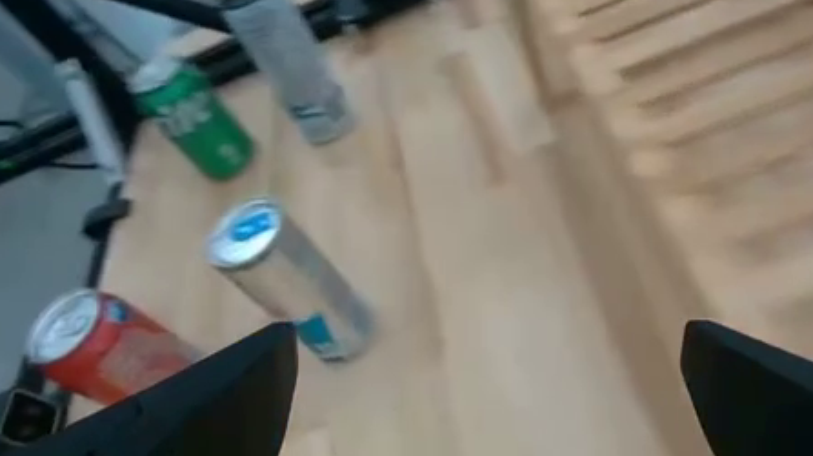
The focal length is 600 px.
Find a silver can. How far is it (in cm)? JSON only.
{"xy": [260, 13], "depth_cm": 49.4}
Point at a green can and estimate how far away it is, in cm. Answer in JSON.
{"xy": [173, 91], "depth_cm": 53.8}
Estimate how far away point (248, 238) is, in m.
0.347
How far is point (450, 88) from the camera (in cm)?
58.7
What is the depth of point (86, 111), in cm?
69.1
